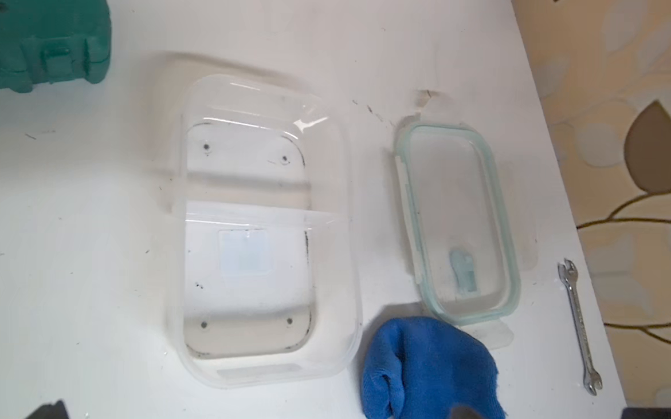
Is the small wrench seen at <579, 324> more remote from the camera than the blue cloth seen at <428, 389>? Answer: yes
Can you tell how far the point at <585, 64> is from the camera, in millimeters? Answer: 637 mm
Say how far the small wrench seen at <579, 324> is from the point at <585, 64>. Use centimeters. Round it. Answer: 34 cm
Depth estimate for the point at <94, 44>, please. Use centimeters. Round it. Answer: 22 cm
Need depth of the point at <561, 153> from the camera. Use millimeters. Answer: 670 mm
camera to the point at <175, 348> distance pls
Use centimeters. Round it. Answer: 26 cm
